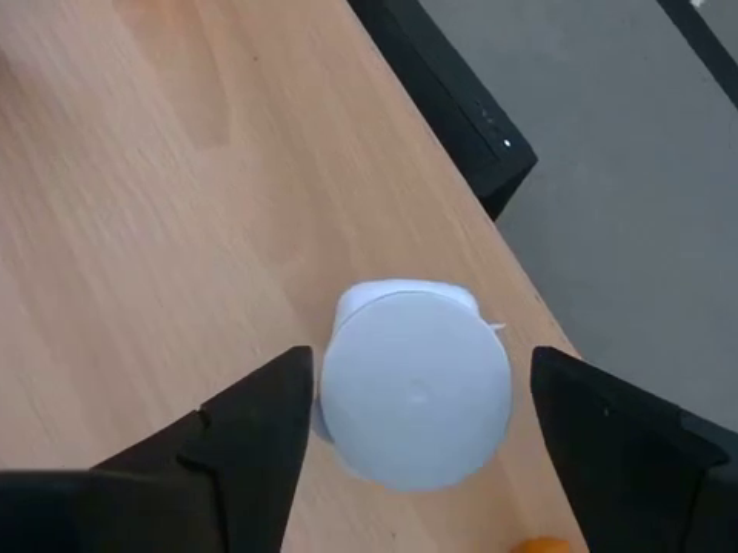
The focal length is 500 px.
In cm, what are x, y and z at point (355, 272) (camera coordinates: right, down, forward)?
(-0.5, -0.1, 19.4)

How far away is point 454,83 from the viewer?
2.501 feet

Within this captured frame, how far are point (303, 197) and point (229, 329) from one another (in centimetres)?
5.8

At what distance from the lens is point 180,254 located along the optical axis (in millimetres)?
196

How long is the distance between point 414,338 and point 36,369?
0.166 m

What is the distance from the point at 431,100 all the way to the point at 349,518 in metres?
0.685

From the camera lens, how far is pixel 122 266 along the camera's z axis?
0.642ft

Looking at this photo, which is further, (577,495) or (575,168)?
(575,168)

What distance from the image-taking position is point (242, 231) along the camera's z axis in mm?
197

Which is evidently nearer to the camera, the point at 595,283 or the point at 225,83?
the point at 225,83

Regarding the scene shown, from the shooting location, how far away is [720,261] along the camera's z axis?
1.042 m

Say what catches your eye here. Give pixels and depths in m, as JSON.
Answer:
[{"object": "white-capped round bottle", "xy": [415, 383], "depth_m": 0.096}]

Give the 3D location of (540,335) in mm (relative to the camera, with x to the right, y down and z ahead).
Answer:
(65, 22, 188)

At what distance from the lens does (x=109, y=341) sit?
0.628ft

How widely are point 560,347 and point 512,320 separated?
2.1 cm

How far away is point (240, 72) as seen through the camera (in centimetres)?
20.7

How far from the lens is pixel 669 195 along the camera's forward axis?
1.063 meters
